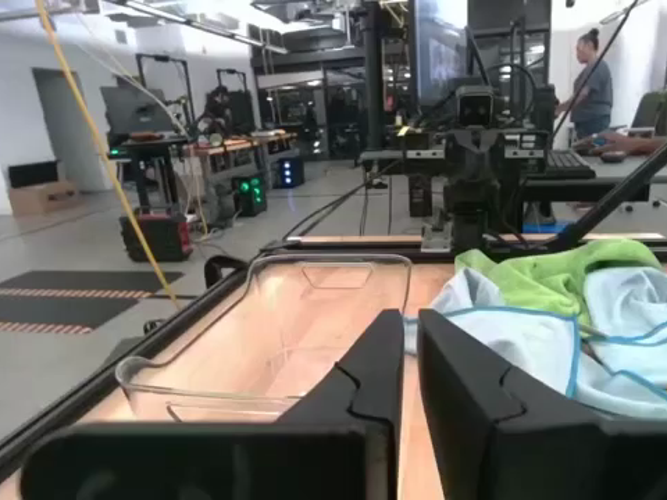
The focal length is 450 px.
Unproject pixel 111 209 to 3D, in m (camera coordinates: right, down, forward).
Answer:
(-2.772, -0.514, 5.870)

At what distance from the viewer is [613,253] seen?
552 millimetres

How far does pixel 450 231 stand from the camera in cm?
80.1

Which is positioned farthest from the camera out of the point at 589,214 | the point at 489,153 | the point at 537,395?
the point at 589,214

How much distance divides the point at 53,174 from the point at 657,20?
7.041 m

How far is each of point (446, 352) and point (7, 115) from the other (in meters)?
7.127

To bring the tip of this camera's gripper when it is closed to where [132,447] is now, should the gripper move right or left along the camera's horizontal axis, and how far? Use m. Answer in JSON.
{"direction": "left", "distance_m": 0.035}

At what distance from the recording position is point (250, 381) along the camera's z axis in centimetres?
46.4

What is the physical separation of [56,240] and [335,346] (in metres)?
5.235

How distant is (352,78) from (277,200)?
176.4cm

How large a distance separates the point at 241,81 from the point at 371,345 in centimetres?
611.7

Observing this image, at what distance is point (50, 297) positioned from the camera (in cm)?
326.7

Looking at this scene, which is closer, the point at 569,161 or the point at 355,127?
the point at 569,161

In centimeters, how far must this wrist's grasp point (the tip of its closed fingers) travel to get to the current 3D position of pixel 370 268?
65.3

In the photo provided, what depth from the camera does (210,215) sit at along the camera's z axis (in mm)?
4937

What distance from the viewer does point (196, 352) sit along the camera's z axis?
538 mm

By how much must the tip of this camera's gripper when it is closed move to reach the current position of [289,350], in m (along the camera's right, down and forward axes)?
(-0.068, 0.095, 0.409)

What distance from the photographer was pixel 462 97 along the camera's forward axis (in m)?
0.579

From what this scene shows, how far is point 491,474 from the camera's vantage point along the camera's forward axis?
0.193ft

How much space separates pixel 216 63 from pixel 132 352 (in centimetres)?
583.4

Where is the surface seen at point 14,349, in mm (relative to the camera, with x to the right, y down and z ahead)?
(-1721, 539, 2552)

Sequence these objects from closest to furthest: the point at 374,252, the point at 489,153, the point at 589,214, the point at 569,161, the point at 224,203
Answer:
1. the point at 489,153
2. the point at 589,214
3. the point at 374,252
4. the point at 569,161
5. the point at 224,203

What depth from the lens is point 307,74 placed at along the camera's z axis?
5.475 meters

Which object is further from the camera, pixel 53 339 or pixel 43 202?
pixel 43 202

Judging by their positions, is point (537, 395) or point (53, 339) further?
point (53, 339)

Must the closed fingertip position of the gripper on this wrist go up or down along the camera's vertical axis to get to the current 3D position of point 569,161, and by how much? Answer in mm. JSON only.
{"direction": "up", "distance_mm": 254}

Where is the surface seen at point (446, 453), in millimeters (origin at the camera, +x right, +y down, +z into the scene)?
(21, 37, 79)
